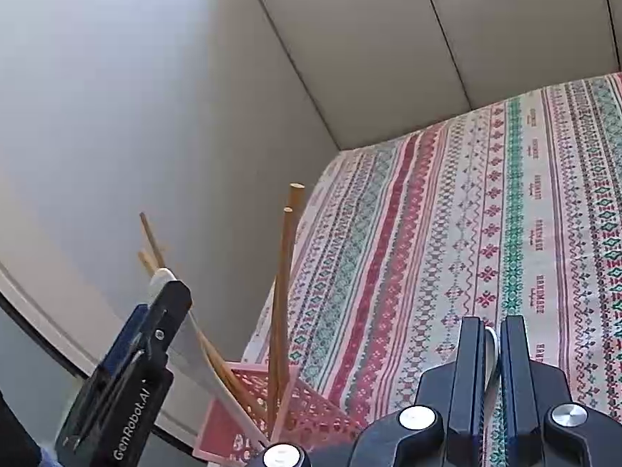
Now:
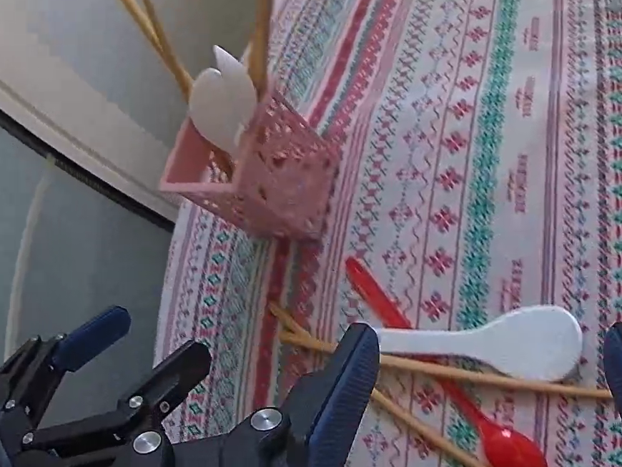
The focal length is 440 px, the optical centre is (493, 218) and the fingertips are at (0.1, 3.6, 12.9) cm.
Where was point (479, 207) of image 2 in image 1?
out of view
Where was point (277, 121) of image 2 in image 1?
[302, 401]
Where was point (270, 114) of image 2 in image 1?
[295, 396]
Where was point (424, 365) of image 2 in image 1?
out of view
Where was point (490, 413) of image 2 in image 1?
out of view
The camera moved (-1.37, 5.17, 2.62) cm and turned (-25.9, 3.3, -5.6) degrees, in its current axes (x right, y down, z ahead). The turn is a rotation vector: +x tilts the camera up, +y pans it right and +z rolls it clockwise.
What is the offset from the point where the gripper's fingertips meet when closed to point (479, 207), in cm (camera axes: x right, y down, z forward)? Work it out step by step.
In image 1: out of view, so can't triangulate
Estimated depth: about 29.0 cm
Right of the camera = (x - centre x) * depth / focal length = (479 - 493) * 29.0 / 440 = -0.9 cm
Down from the camera = (y - centre y) * depth / focal length = (207 - 218) * 29.0 / 440 = -0.7 cm
Offset = (right, down, depth) - fingertips = (-0.9, -0.7, 29.0) - (0.1, 3.6, 12.9) = (-1.0, -4.3, 16.1) cm
If I closed now, would that point be between the fingertips? no
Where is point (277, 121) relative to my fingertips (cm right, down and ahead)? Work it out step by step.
In image 1: (302, 401)
Lens distortion: too large to triangulate
Estimated depth: about 24.4 cm
Right of the camera: about -13.4 cm
Down from the camera: about -6.1 cm
Offset = (right, down, depth) - fingertips = (-13.4, -6.1, 24.4) - (0.1, 3.6, 12.9) = (-13.5, -9.7, 11.5) cm
If I closed now, would that point be between the fingertips? no
